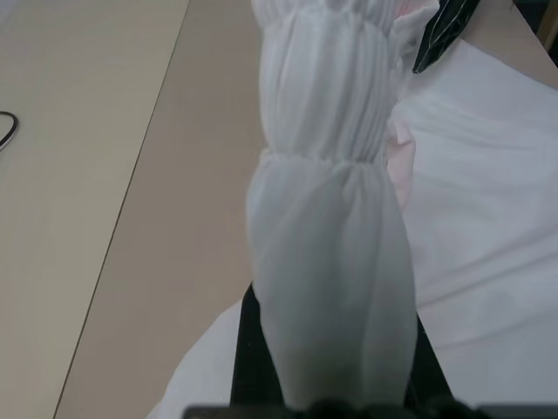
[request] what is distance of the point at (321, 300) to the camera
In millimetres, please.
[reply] ~68 millimetres.
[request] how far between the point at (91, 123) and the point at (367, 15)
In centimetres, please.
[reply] ~45.6 centimetres.
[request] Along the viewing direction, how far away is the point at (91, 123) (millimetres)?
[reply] ~438 millimetres.
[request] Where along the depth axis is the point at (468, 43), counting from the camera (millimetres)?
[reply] ~318 millimetres.
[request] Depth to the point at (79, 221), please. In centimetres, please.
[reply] ~34.5 centimetres.
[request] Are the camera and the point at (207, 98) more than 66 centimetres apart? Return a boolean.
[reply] False
